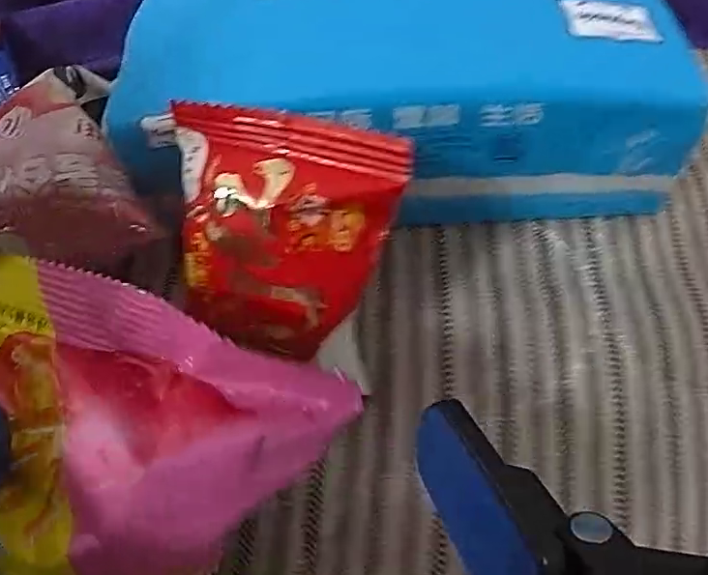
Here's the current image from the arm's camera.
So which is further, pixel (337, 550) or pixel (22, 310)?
Pixel (337, 550).
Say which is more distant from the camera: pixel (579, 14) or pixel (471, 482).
Pixel (579, 14).
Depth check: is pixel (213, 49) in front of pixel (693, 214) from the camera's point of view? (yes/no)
Yes.
